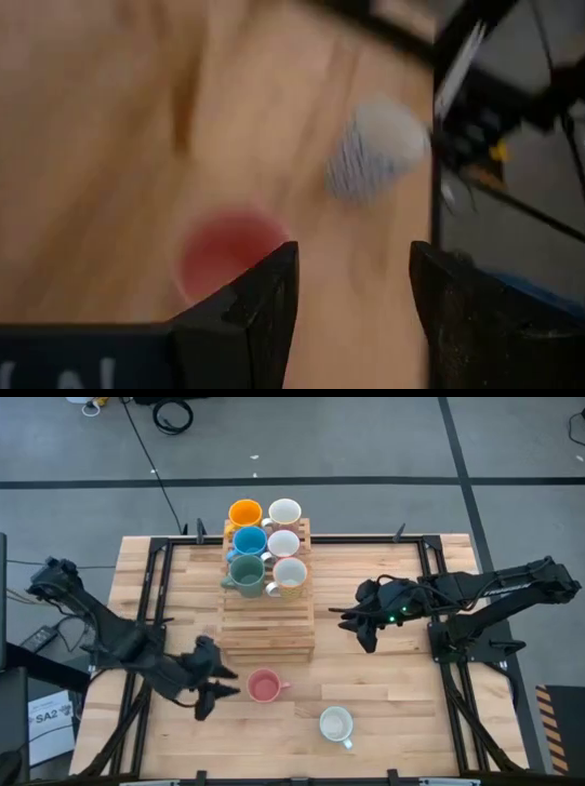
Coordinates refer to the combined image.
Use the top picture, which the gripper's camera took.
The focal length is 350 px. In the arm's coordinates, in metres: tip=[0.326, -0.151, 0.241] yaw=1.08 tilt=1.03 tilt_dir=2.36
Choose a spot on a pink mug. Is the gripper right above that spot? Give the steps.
Pink mug: pixel (225, 248)
Going straight down, the gripper lands at: (212, 371)
Offset right in the picture ≈ -0.018 m (measured in the arm's xy plane; from this camera angle, the point appears right of the landing spot)
Offset up in the picture ≈ 0.076 m
Picture right, in the arm's axes = (cos(yaw), sin(yaw)) = (cos(1.08), sin(1.08)) = (0.471, 0.882)
Picture up, in the arm's axes = (-sin(yaw), cos(yaw)) = (-0.882, 0.471)
Move = offset right × picture right + offset up × picture up = -0.018 × (0.471, 0.882) + 0.076 × (-0.882, 0.471) = (-0.076, 0.020) m
Target = tip + move = (0.326, -0.151) + (-0.076, 0.020) = (0.250, -0.131) m
Distance to move = √((-0.076)² + 0.020²) = 0.079 m
Lined up (within 0.02 m)? 0.079 ≥ 0.02, so no
